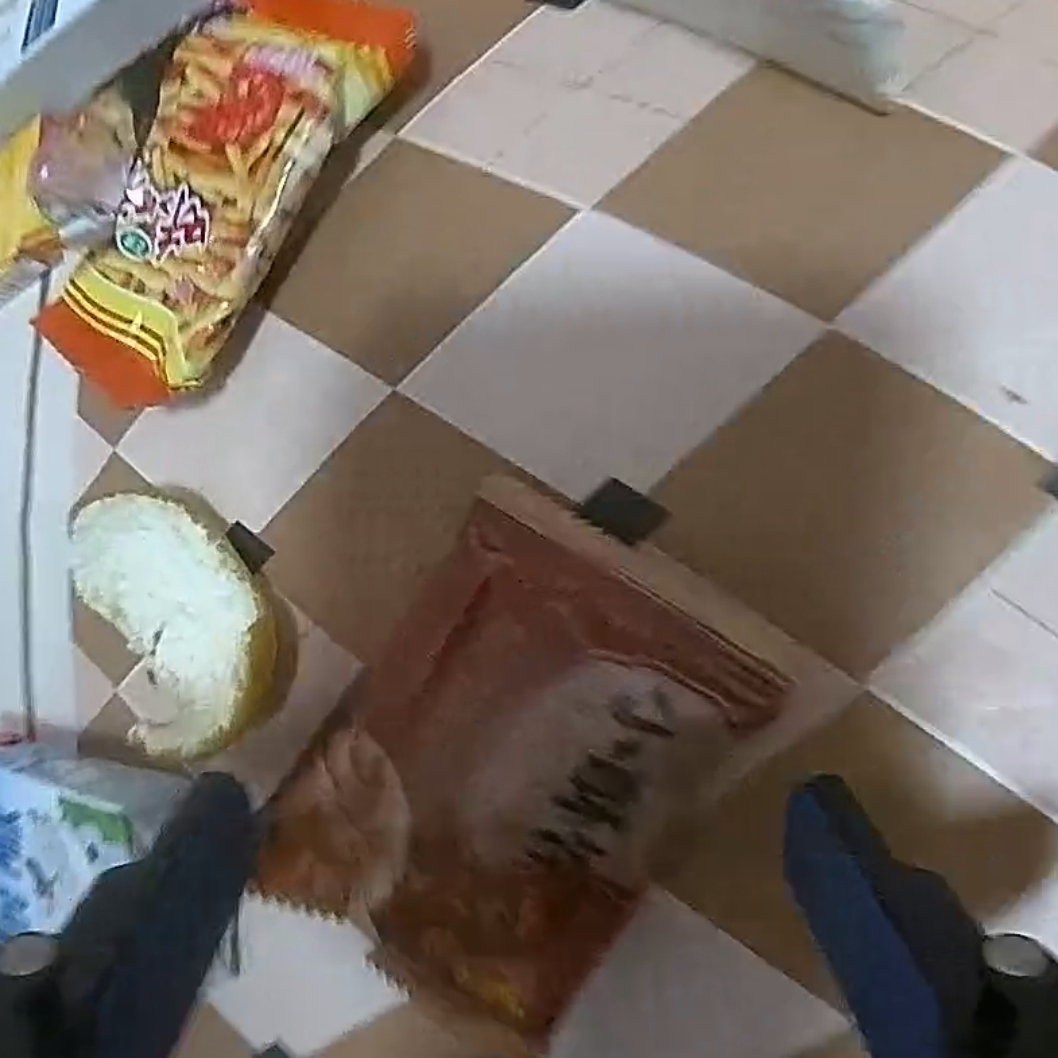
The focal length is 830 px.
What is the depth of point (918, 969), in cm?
6.9
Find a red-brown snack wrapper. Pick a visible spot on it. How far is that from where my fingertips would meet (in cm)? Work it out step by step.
Where the fingertips would meet: pixel (524, 791), depth ~ 12.9 cm
Red-brown snack wrapper: pixel (491, 802), depth ~ 12.1 cm
Ahead = object depth - fingertip depth = 12.1 - 12.9 = -0.8 cm
Right of the fingertips ~ -0.5 cm
Down from the fingertips ~ -0.1 cm
Straight-line distance = sqrt(ahead**2 + right**2 + down**2) = sqrt((-0.8)**2 + (-0.5)**2 + (-0.1)**2) = 0.9 cm
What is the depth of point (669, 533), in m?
0.136
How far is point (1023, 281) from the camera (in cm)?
11.5
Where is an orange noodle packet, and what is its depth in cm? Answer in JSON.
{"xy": [266, 84], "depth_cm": 14.9}
